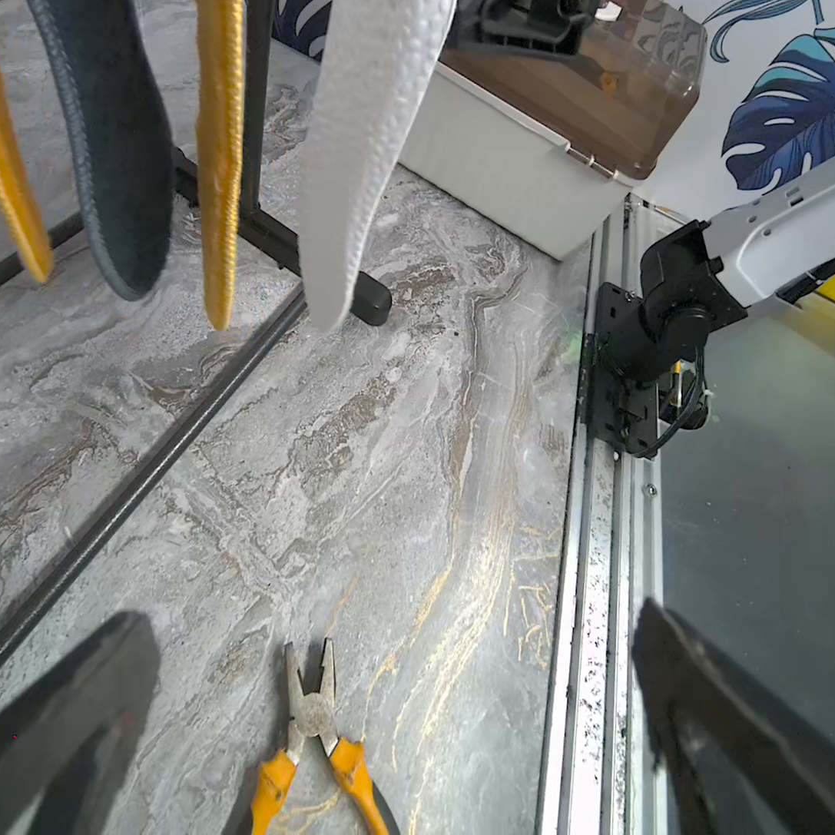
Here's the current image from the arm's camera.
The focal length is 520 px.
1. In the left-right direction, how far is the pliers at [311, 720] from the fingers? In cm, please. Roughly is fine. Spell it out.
Left: five centimetres.
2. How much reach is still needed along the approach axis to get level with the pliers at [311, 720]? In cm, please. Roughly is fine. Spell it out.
Eleven centimetres.
